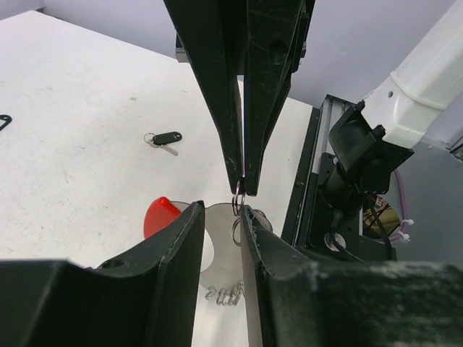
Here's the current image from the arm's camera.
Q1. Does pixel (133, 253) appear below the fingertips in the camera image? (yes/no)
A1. Yes.

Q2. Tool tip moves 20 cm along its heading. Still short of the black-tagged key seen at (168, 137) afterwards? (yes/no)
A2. yes

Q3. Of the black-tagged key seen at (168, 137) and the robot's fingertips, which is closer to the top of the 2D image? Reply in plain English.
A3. The black-tagged key seen at (168, 137) is closer to the top edge than the robot's fingertips.

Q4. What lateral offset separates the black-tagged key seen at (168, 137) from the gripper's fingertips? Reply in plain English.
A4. Probably 9.8 cm to the left.

